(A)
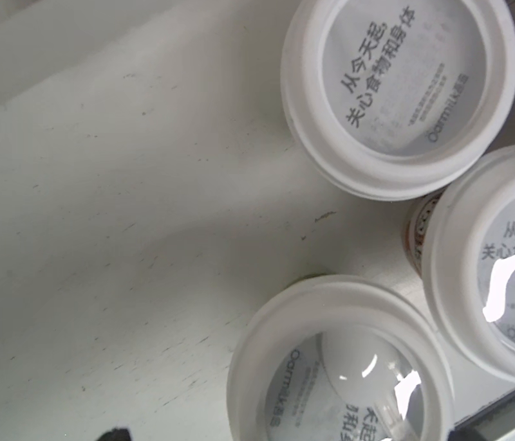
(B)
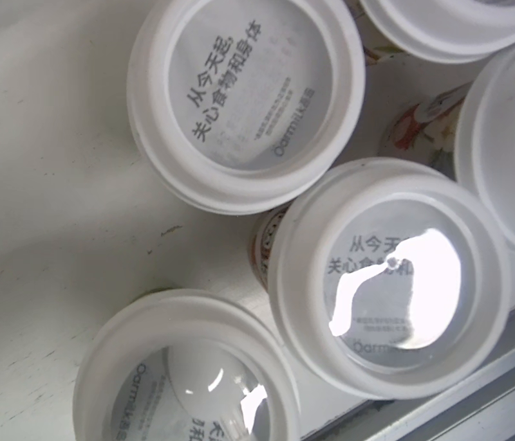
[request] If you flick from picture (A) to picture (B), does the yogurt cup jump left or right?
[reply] left
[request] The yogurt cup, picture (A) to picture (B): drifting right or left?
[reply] left
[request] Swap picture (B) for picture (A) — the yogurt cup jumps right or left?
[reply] right
